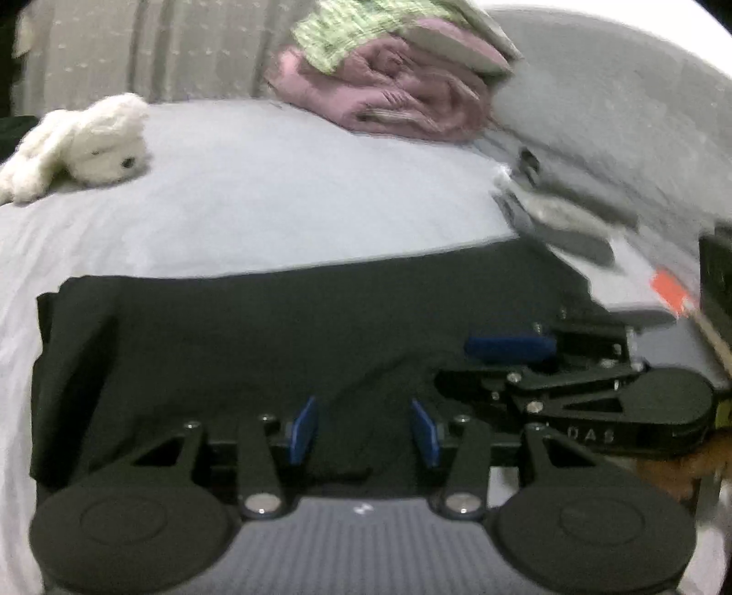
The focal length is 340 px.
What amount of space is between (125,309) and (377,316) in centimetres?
14.1

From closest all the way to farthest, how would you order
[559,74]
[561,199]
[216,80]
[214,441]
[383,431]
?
[214,441] → [383,431] → [561,199] → [559,74] → [216,80]

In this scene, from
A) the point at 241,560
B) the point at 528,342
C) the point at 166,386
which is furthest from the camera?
the point at 528,342

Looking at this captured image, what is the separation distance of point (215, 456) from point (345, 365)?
94 millimetres

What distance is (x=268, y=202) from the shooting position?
33.9 centimetres

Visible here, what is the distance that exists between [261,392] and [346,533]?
0.350 ft

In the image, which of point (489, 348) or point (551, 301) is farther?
point (551, 301)

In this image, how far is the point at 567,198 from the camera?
1.326 ft

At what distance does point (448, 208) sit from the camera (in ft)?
1.471

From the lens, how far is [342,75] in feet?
2.480

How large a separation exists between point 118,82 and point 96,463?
7.774 feet

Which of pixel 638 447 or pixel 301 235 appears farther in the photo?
pixel 301 235

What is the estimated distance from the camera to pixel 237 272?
23.4 cm

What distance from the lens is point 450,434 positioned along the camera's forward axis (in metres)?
0.101

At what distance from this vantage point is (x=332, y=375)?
0.168 m

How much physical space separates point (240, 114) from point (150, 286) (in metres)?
0.872

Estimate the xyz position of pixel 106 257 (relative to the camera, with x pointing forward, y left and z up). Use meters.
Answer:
(0.211, 0.202, 0.051)

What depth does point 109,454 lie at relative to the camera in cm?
10.3

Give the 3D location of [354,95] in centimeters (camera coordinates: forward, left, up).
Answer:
(75.6, 2.4, 59.3)

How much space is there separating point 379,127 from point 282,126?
26.0 centimetres

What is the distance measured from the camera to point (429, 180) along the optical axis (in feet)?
1.786

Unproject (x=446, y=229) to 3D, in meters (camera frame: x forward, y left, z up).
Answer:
(0.386, -0.097, 0.109)
